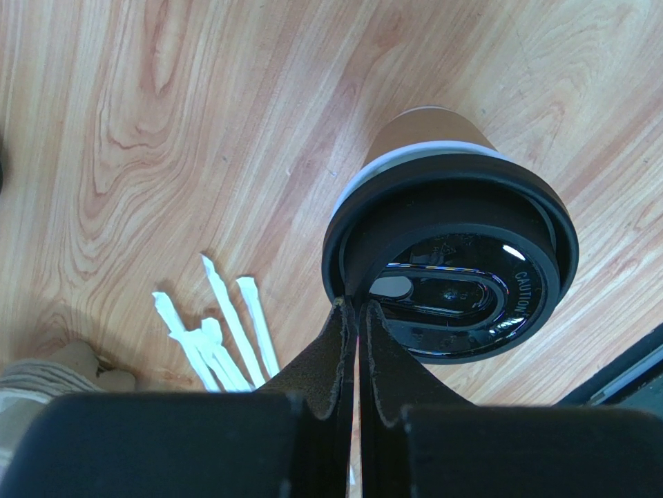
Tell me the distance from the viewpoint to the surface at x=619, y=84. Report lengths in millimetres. roughly 219 mm
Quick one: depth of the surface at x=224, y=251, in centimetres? roughly 30.7 cm
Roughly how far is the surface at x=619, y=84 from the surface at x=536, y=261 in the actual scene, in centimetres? roughly 14.9 cm
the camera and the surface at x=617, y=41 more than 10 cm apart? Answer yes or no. yes
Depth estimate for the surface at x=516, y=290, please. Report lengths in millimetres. roughly 143 mm
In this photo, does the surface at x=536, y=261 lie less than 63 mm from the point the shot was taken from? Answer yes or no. no
